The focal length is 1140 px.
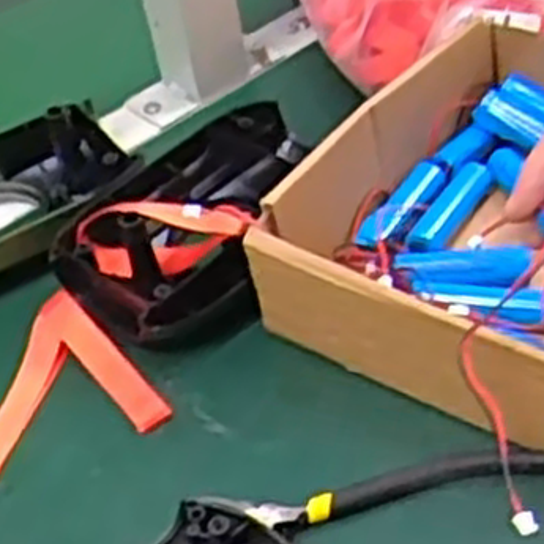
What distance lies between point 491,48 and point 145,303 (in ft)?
0.738

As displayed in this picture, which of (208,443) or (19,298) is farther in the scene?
(19,298)

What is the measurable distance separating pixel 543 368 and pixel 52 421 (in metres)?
0.230

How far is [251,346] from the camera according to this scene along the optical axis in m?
0.547

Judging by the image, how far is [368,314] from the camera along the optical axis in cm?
48.7

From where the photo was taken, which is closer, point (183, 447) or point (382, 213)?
point (183, 447)

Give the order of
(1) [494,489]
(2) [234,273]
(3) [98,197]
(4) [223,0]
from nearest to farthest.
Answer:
1. (1) [494,489]
2. (2) [234,273]
3. (3) [98,197]
4. (4) [223,0]

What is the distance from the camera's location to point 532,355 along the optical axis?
17.16 inches

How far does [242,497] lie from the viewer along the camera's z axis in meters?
0.487

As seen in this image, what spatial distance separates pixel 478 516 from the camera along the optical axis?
0.464 metres

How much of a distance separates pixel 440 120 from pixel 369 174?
50mm

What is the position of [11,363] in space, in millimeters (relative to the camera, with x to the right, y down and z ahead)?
(-124, 44, 564)

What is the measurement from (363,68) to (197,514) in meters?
0.295

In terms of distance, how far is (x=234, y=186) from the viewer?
2.005 feet

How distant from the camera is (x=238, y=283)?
54.6 cm

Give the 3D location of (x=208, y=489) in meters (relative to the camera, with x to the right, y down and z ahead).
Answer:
(-0.027, 0.094, 0.494)

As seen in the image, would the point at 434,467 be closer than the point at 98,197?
Yes

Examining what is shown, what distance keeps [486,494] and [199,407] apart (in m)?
0.139

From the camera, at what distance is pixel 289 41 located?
735 millimetres

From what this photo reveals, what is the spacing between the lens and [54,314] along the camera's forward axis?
0.566 meters

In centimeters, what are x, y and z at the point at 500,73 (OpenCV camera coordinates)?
(12.1, -10.6, 59.5)

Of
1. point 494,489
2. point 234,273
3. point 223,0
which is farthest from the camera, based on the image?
point 223,0
